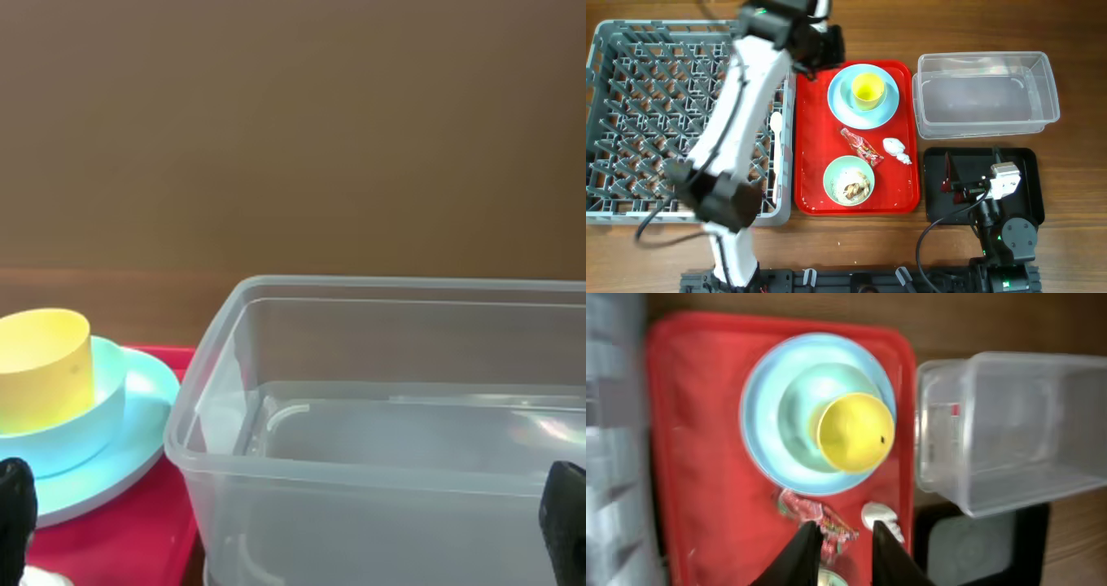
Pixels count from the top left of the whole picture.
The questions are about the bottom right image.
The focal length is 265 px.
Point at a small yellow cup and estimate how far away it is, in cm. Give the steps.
Pixel: (856, 432)
Edge pixels: (855, 392), (855, 472)
Apparent size = 472 - 392 = 80 px
Physical size: about 7.4 cm
Depth = focal length * physical size / apparent size = 265 * 7.4 / 80 = 24.5 cm
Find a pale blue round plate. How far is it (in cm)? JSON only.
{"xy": [759, 415], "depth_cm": 29.6}
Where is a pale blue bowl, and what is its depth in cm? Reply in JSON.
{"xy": [799, 399], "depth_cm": 31.2}
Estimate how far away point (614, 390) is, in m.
0.196
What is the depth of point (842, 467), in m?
0.245
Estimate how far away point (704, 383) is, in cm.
27.7
